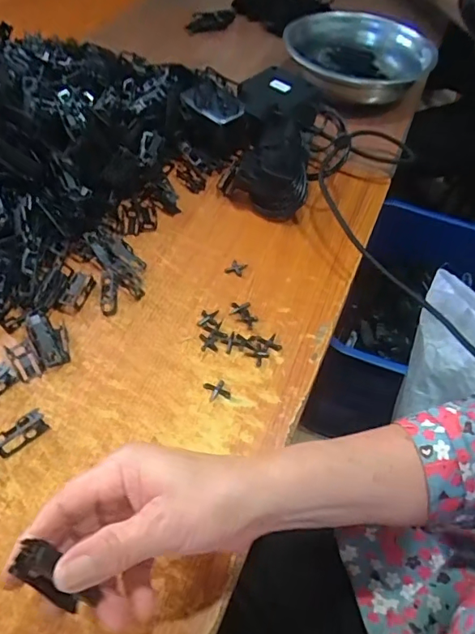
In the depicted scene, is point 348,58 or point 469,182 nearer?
point 348,58

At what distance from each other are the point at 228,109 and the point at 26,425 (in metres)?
0.407

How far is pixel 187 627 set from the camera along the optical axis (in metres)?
0.310

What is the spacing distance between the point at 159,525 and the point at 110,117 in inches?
17.33

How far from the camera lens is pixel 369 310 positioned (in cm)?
98.9

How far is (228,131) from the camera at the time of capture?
0.583 m

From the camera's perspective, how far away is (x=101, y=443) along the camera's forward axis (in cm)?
38.5

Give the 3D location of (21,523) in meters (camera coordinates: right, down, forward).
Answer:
(-0.148, 0.142, 0.348)

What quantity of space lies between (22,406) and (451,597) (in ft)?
1.196

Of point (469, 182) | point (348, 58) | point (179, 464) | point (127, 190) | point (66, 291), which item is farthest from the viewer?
point (469, 182)

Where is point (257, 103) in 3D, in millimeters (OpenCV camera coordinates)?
(24, -254, 599)

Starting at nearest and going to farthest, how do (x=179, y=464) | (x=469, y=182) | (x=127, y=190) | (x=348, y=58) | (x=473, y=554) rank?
1. (x=179, y=464)
2. (x=473, y=554)
3. (x=127, y=190)
4. (x=348, y=58)
5. (x=469, y=182)

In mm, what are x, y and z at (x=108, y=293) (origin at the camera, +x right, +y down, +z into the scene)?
(-118, -22, 465)

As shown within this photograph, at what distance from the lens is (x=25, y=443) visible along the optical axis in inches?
15.12

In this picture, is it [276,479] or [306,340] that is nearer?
[276,479]

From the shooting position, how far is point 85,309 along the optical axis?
0.461 m

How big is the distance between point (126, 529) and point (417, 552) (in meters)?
0.274

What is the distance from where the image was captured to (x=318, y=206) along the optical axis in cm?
56.3

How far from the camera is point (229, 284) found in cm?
48.6

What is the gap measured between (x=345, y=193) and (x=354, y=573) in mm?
398

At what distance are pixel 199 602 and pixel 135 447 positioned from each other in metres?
0.116

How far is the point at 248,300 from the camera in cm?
47.2

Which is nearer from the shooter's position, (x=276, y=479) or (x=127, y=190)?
(x=276, y=479)
